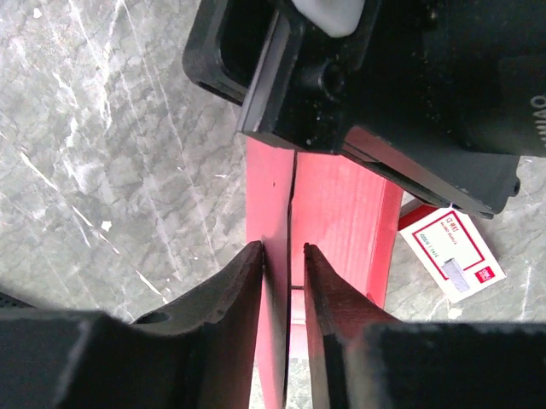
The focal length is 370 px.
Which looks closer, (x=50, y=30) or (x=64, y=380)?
(x=64, y=380)

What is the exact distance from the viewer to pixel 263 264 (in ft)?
0.49

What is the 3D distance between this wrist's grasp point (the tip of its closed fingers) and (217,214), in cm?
9.3

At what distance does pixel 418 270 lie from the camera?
23.8 cm

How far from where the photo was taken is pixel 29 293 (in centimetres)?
28.0

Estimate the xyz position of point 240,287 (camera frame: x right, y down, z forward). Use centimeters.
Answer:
(-0.9, 2.2, 9.8)

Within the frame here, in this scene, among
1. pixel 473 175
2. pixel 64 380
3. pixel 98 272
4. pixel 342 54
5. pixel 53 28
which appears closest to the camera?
pixel 64 380

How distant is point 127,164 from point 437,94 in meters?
0.19

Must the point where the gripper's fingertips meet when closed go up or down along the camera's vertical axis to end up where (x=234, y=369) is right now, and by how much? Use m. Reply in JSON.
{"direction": "down", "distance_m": 0.022}

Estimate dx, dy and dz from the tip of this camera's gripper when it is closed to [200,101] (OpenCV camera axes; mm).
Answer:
(-43, -74, 53)

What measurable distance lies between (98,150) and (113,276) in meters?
0.09

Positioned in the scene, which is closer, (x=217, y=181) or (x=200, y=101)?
(x=200, y=101)

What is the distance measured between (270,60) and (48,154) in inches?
8.17

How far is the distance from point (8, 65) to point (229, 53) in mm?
194

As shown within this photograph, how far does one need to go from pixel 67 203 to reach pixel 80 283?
2.55 inches

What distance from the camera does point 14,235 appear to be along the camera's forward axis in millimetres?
256

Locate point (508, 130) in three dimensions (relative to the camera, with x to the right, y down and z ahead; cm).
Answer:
(4.7, -1.5, 7.0)

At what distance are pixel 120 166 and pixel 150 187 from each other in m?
0.02

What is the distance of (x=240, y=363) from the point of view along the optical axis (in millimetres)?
99

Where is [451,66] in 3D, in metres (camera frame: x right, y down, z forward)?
(0.035, -0.027, 0.070)

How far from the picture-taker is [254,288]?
12.6 cm

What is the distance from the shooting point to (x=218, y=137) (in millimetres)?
210

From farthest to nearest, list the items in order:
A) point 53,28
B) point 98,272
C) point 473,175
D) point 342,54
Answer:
point 98,272, point 53,28, point 473,175, point 342,54

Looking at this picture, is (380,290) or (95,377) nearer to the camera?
(95,377)

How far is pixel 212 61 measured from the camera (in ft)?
0.23

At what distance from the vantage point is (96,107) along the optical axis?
0.21 m

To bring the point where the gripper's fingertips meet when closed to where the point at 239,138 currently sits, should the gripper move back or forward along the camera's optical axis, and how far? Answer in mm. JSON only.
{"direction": "forward", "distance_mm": 60}
